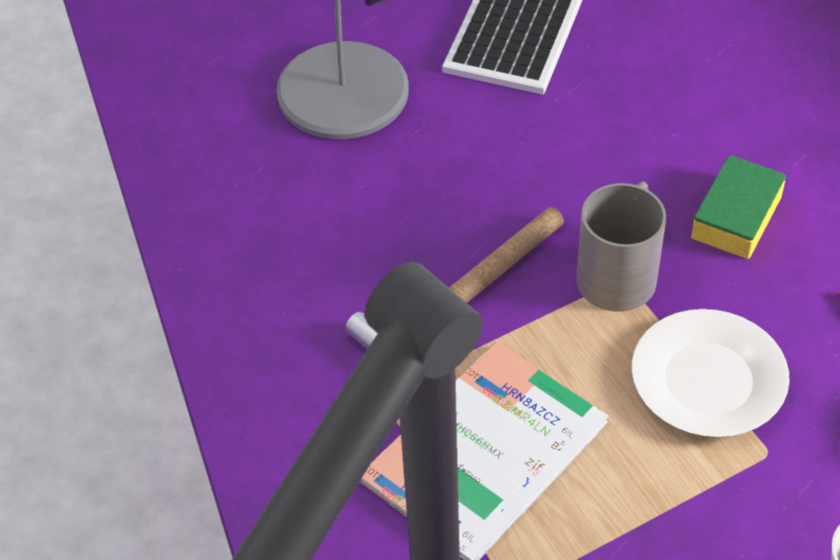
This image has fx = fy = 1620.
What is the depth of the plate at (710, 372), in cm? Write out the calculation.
Physical size ~ 16.1 cm
Endpoints: (634, 356), (787, 389)
Size in the image = sqrt((787 - 634)**2 + (389 - 356)**2) = 157 px
Depth = focal length * physical size / size in the image = 1620 * 16.1 / 157 = 166.1 cm
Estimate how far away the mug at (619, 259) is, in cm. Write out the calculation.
Physical size ~ 13.9 cm
Endpoints: (615, 311), (626, 184)
Size in the image = sqrt((626 - 615)**2 + (311 - 184)**2) = 127 px
Depth = focal length * physical size / size in the image = 1620 * 13.9 / 127 = 177.3 cm
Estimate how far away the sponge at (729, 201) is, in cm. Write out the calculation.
Physical size ~ 7.4 cm
Endpoints: (708, 190), (767, 221)
Size in the image = sqrt((767 - 708)**2 + (221 - 190)**2) = 67 px
Depth = focal length * physical size / size in the image = 1620 * 7.4 / 67 = 178.9 cm
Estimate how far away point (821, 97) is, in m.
1.959
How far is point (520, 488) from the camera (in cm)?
161.2
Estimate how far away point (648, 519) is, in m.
1.600
